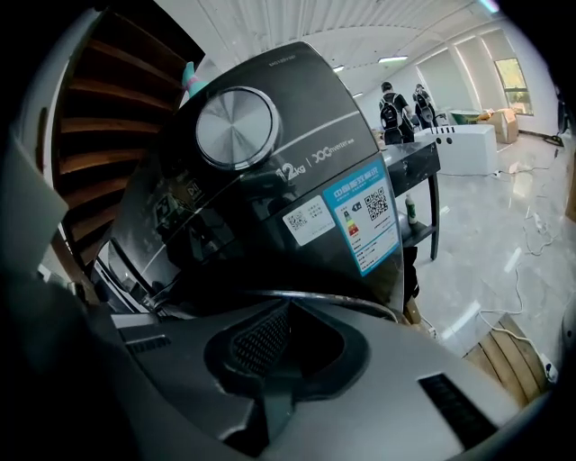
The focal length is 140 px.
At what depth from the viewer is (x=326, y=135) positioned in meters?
0.094

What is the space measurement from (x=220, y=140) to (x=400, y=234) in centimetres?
20.3

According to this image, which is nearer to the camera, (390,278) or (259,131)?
(259,131)

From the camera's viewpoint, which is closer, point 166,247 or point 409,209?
point 166,247

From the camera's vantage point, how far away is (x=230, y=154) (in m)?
0.082

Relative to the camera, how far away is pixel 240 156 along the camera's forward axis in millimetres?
83

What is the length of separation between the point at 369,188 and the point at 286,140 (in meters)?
0.084

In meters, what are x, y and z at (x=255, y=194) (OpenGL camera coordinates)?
(-0.029, 0.032, -0.107)

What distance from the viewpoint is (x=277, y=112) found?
83 mm

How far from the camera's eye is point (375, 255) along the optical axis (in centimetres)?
14.2

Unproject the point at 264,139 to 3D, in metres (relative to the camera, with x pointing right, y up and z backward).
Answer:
(-0.018, 0.063, -0.081)

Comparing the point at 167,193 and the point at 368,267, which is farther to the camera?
the point at 368,267

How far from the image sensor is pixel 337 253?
13.4 centimetres

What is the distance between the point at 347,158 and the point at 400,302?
0.272m

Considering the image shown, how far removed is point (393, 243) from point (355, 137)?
126mm

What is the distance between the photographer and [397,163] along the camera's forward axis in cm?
44.0

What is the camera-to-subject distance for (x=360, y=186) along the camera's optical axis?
0.111m

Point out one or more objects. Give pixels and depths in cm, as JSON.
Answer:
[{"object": "stickers", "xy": [364, 212], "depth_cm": 12.1}, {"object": "round metal knob", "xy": [238, 129], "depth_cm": 7.6}]
